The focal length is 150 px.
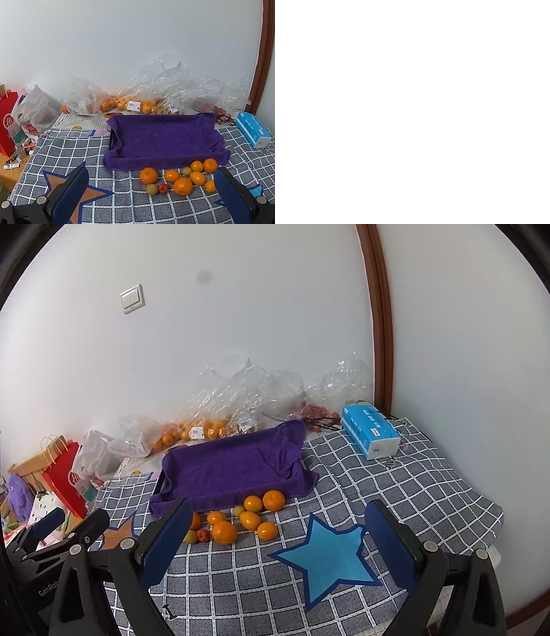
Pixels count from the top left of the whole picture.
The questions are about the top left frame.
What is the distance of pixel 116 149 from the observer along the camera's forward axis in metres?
0.400

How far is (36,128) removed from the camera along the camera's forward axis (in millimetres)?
583

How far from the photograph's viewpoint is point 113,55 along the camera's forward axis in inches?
23.86

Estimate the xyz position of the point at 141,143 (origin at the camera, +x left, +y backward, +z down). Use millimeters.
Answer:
(-12, -443, 95)

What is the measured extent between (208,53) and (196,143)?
0.417 m

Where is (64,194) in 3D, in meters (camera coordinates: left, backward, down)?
(0.043, -0.069, 0.046)

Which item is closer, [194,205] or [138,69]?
[194,205]

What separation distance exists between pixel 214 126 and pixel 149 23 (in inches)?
19.18

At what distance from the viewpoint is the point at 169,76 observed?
0.610 m

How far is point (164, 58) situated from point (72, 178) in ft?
2.015

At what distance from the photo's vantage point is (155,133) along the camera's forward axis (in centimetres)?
48.7

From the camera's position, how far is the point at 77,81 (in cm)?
47.9

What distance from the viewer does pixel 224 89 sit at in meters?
0.635

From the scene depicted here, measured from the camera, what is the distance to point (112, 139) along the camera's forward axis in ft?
1.453

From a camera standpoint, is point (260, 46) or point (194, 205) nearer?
point (194, 205)

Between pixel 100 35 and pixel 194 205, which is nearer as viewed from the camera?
pixel 194 205

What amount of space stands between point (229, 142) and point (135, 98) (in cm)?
40.0
